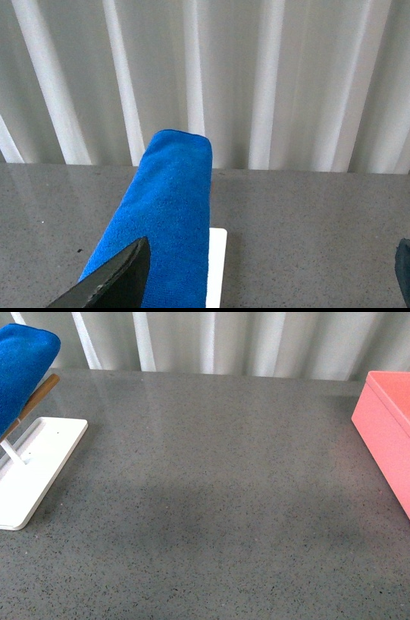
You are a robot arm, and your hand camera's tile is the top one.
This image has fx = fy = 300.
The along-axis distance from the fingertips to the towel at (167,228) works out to 13.1 cm.
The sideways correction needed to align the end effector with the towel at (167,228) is 7.3 cm left.
